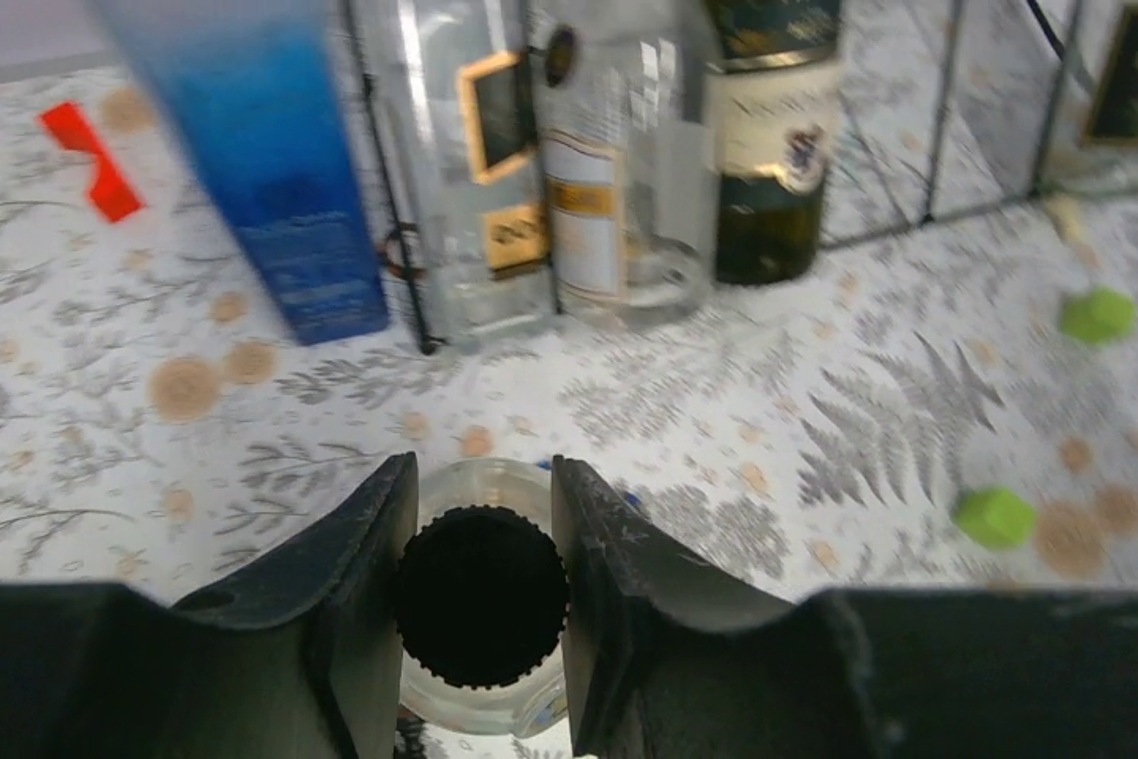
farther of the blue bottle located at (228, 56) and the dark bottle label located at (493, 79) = dark bottle label
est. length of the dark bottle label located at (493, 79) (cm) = 5.2
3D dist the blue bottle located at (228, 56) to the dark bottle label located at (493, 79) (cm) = 14.0
